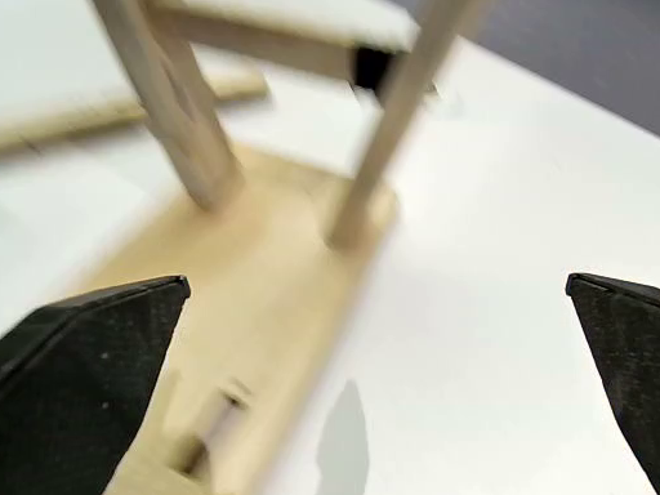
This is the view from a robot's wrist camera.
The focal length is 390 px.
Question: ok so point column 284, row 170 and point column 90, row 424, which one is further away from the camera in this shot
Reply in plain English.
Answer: Point column 284, row 170, I'd say.

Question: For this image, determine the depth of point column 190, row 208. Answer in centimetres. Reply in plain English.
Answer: Around 25.4 cm.

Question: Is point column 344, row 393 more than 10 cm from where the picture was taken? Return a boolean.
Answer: true

